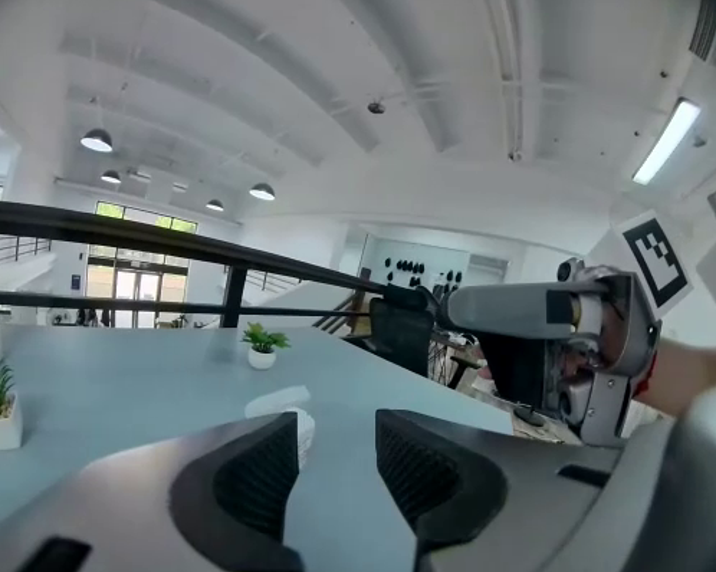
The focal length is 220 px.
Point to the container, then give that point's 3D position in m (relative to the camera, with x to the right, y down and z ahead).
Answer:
[305, 431], at (-0.053, 0.153, 0.194)

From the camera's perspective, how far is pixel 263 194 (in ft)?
12.658

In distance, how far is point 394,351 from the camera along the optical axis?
4.665ft

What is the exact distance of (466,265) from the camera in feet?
15.650

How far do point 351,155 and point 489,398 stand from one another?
5.048 metres

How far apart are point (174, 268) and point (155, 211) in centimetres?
153.2

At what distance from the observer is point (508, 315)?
0.114m

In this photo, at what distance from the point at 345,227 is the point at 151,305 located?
169.76 inches

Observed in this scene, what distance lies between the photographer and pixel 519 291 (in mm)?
112

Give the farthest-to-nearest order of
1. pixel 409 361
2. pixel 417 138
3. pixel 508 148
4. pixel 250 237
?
pixel 250 237 > pixel 417 138 > pixel 508 148 > pixel 409 361

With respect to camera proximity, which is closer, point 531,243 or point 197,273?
point 531,243

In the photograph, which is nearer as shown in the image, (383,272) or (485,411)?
(485,411)

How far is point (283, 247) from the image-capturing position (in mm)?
5100

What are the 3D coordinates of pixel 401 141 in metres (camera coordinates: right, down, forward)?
(0.822, -2.633, 3.599)

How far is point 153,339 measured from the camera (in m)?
0.368

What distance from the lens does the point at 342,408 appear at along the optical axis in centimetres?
37.2

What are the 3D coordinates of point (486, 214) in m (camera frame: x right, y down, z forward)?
(1.927, -1.087, 2.994)

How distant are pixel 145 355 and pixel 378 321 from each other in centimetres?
131.4
